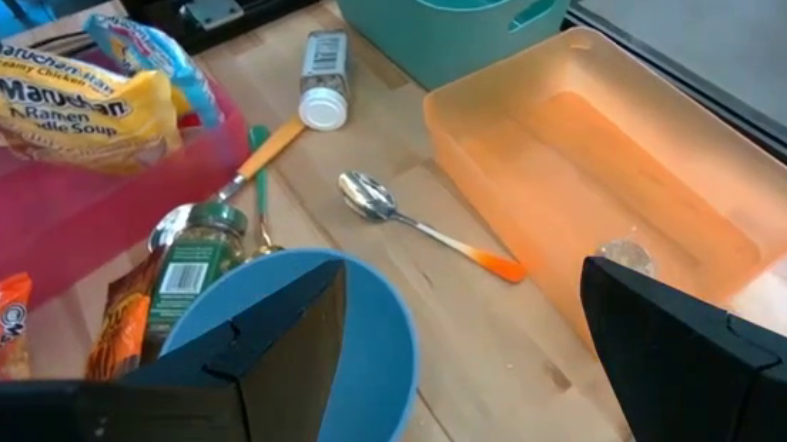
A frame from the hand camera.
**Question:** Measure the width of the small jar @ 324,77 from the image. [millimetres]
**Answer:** I'd put it at 44 millimetres.

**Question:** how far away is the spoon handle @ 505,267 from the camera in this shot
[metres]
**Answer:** Roughly 0.363 metres.

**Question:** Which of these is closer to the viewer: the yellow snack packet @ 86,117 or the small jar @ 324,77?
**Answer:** The yellow snack packet is the nearer one.

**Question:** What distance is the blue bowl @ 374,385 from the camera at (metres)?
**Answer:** The depth is 0.299 metres.

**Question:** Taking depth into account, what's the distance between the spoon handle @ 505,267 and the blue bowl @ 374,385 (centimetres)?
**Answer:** Around 13.3 centimetres.

